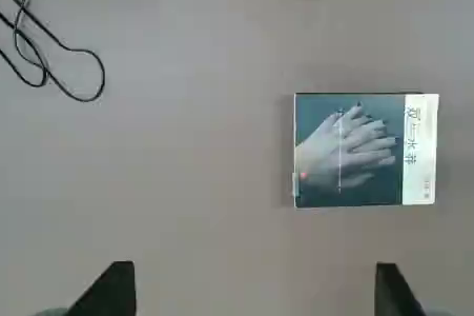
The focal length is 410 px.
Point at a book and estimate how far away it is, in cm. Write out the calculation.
Location: (365, 146)
Edges: (294, 151), (435, 151)
Size in pixels = 435 - 294 = 141 px
Actual size ≈ 20.9 cm
Depth = focal length * actual size / size in pixels = 410 * 20.9 / 141 = 60.8 cm
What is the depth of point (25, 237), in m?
0.64
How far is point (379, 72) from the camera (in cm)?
60.5
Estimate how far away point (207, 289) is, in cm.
64.6
